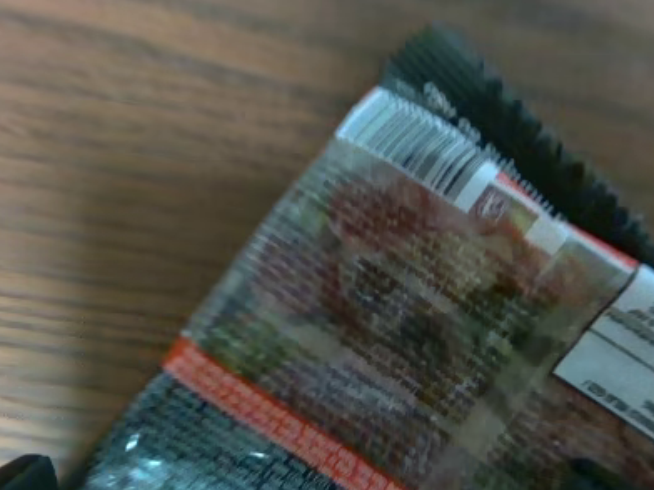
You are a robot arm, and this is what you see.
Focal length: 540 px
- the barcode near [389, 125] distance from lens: 10.5 centimeters
